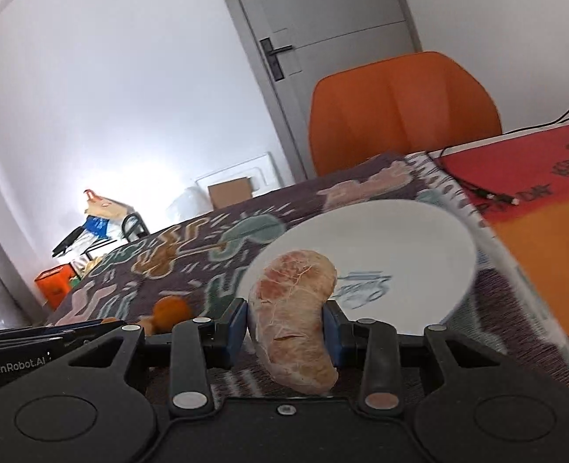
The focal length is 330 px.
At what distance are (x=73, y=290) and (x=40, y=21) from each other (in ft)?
6.740

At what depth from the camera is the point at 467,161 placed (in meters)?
0.434

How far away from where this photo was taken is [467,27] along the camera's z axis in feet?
2.970

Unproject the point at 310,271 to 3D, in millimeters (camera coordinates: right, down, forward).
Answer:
(11, 17, 139)

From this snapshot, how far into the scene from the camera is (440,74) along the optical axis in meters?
0.673

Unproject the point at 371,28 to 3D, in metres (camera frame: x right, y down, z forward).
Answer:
(0.445, -1.036, 1.402)

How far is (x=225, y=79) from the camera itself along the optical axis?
1.574 metres

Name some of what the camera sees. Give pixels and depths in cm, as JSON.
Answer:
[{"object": "white plate", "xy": [401, 245], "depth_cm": 29.9}, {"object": "large pinkish peeled citrus segment", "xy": [293, 320], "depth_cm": 12.3}, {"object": "orange-red mat", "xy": [550, 245], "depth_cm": 23.7}]

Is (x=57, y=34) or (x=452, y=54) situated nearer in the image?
(x=452, y=54)

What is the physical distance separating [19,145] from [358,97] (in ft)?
7.748

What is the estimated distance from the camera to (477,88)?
625 millimetres

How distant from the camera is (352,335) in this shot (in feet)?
0.318

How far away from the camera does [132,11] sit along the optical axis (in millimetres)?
1375

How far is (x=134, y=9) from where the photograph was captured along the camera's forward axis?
1.370 meters

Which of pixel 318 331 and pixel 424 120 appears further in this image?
pixel 424 120

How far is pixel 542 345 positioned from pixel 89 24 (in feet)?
7.304

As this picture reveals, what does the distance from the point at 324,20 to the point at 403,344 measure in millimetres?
1718

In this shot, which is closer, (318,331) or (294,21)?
(318,331)
